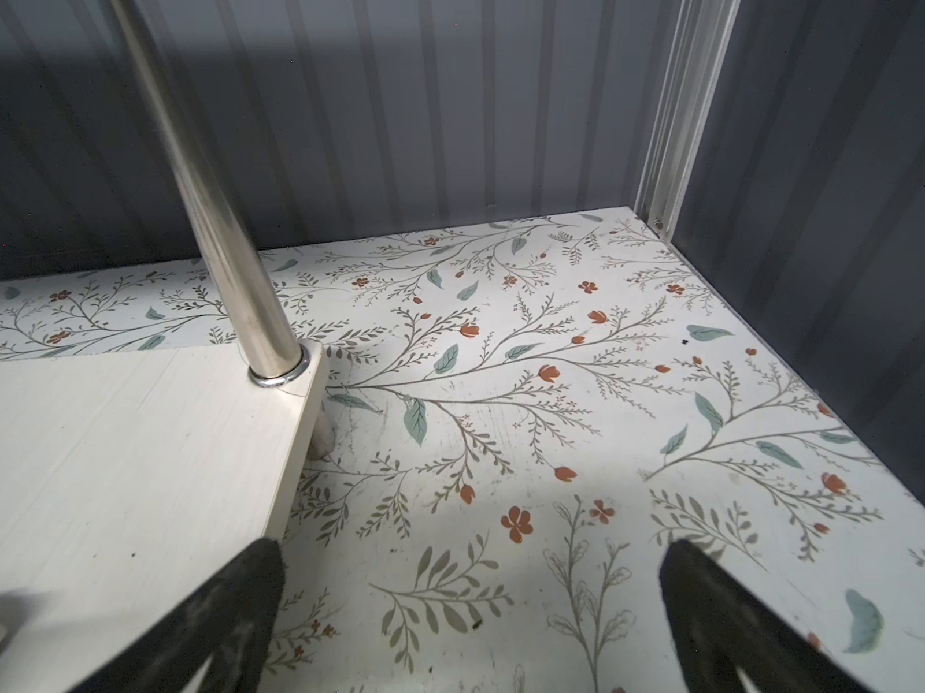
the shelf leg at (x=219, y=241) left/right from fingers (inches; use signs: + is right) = -3.8
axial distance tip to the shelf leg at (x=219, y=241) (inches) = 3.7
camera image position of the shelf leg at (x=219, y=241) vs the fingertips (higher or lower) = higher
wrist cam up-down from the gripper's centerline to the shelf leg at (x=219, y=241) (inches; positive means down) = -2.0
